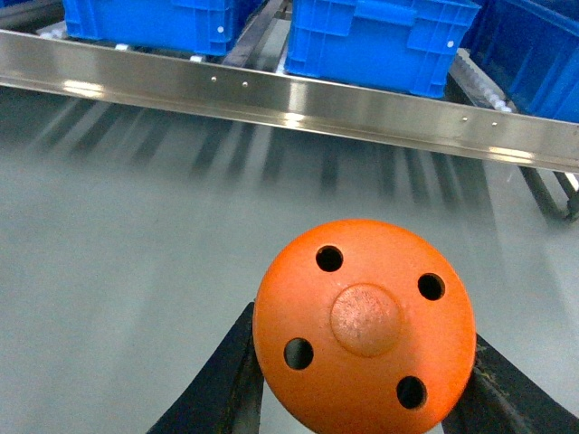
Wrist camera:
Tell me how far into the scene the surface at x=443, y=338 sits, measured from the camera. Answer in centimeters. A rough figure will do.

It's 7 cm away.

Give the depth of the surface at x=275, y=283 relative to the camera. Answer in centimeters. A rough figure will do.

I'd say 8 cm.

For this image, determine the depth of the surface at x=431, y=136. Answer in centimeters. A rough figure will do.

I'd say 71 cm.

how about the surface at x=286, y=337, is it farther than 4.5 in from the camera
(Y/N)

N

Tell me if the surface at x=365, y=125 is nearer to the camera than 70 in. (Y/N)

Y

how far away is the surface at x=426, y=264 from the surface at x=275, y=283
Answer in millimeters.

Roughly 32 mm in a straight line.

